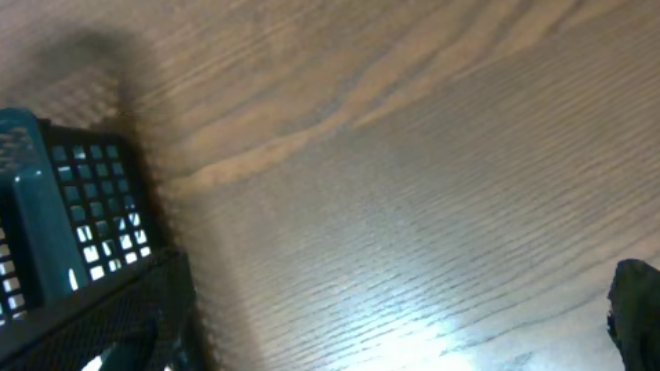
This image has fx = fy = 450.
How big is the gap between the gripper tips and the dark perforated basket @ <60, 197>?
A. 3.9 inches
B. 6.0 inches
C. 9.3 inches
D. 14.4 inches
C
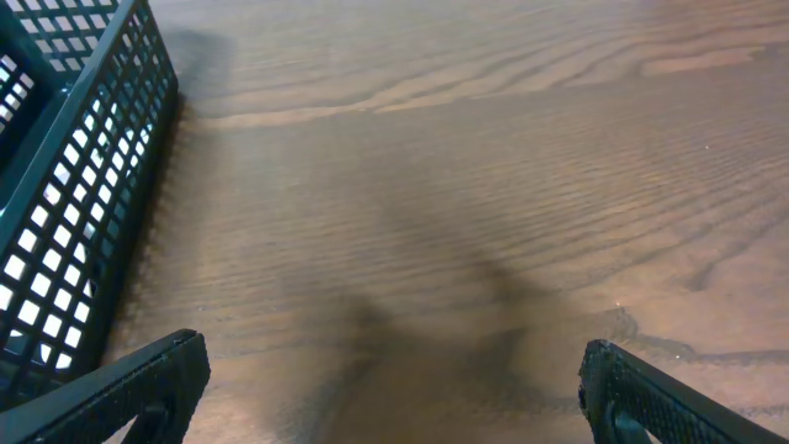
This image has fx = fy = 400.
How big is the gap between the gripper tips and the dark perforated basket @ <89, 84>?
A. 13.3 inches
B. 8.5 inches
B
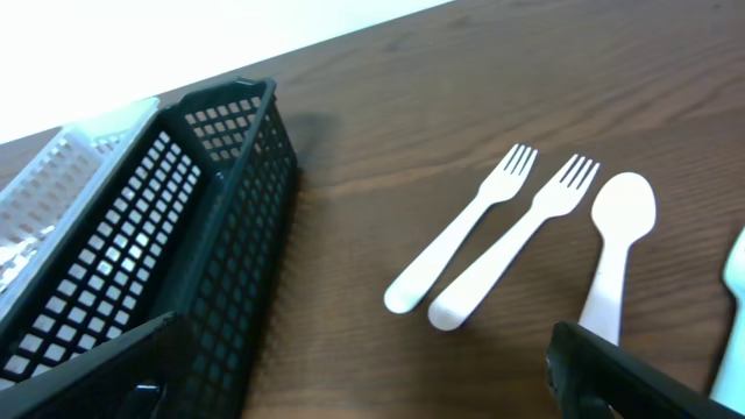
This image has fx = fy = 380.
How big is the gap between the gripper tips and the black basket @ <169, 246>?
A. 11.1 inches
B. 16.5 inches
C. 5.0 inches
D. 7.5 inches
A
